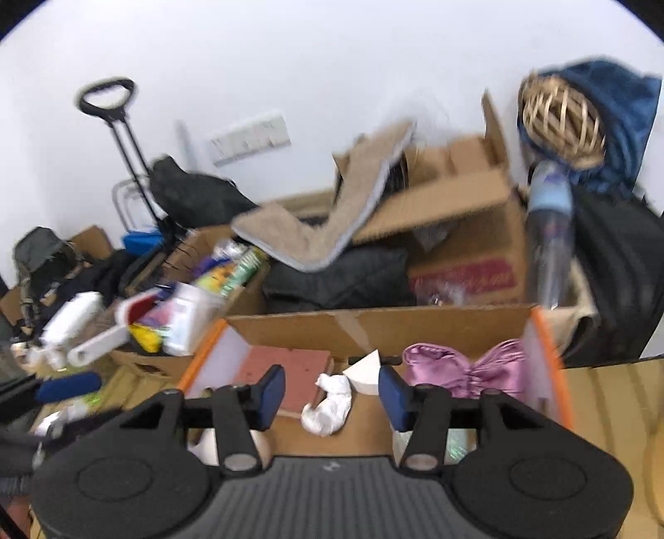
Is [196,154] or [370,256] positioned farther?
[196,154]

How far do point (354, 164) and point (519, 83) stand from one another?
477 millimetres

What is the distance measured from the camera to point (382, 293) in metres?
0.31

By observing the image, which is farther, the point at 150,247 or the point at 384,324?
the point at 150,247

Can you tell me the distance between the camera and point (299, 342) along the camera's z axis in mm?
330

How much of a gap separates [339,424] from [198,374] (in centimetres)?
14.8

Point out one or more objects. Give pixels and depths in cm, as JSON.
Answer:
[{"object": "crumpled white tissue wad", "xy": [328, 404], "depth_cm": 26.4}, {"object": "shiny pink satin scrunchie", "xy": [465, 371], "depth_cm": 24.0}, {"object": "small white wedge", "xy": [367, 369], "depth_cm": 29.1}]

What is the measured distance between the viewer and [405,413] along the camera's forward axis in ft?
0.30

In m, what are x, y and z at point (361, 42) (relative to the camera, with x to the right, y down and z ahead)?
(0.064, -0.578, 0.513)

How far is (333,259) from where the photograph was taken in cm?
35.0

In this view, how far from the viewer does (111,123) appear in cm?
48.6

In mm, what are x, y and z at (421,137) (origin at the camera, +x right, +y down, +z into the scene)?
(191, -348, 577)

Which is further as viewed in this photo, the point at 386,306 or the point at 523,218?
the point at 523,218

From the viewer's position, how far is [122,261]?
78.0cm

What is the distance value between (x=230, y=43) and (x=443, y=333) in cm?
82.1

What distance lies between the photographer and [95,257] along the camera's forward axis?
1.10m

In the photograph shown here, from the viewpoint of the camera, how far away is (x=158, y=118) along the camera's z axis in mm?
714

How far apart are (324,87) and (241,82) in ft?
0.73
